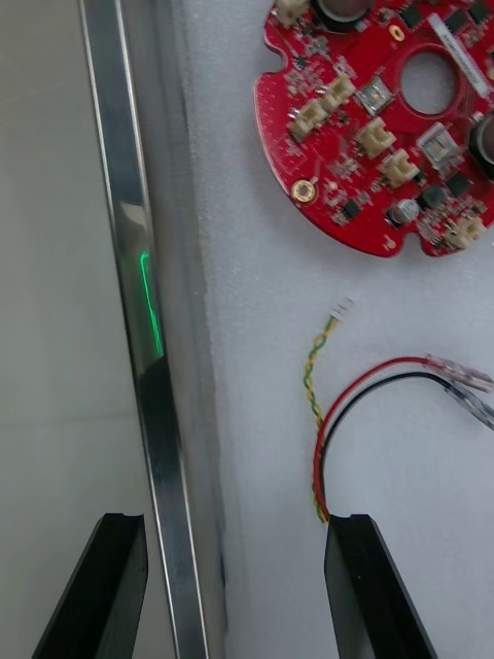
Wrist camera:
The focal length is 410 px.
the board at (380, 125) range from camera (centimetres) = 11.4
camera depth of the spot at pixel (275, 649) (centimetres) = 16.4
closer to camera (the spot at pixel (386, 34) vs the spot at pixel (203, 571)) = spot at pixel (386, 34)
depth of the spot at pixel (92, 31) (centimetres) = 10.5
measured depth of the spot at pixel (286, 72) (centimetres) = 11.3
the spot at pixel (190, 561) camera depth (centimetres) = 13.0
the spot at pixel (180, 122) range from camera (centimetres) = 12.7
